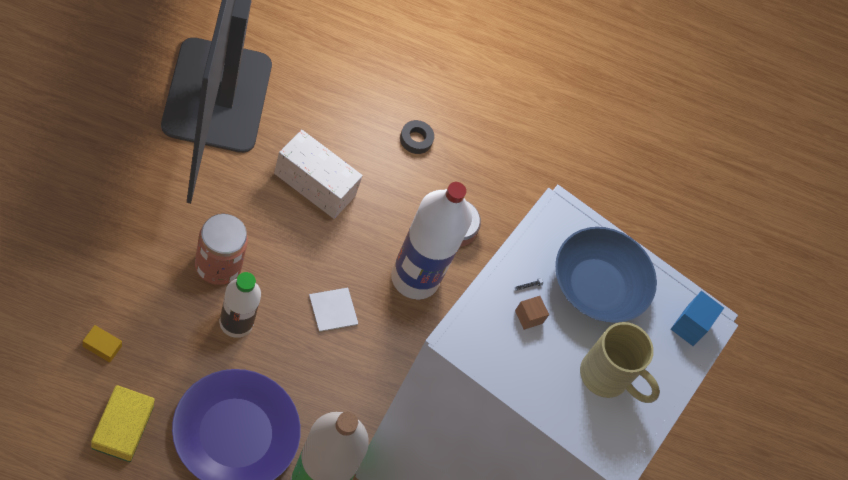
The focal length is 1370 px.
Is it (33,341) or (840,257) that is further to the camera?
(840,257)

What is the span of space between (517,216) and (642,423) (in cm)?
80.7

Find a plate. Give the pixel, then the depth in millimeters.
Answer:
(236, 427), 2197 millimeters

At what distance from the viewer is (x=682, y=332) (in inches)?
71.41

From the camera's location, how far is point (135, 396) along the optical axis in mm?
2151

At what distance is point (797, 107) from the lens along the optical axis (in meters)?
2.77

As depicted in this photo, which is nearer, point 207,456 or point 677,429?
point 207,456

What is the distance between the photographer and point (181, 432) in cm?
216.0

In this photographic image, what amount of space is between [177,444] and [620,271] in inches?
30.31

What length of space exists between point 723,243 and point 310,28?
0.88 meters

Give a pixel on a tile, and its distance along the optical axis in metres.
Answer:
[333,309], 2.329 metres

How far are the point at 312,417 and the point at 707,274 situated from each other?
2.627 ft

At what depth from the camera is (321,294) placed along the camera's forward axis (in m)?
2.34

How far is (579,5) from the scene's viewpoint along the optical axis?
2767 millimetres

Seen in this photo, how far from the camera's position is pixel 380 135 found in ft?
8.27

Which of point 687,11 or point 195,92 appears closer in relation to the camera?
point 195,92

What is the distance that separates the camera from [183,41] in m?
2.51

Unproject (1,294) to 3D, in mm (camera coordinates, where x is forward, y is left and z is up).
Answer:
(2220, 687, -89)

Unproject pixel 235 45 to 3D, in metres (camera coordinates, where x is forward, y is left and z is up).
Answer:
(2.298, 0.317, 0.327)
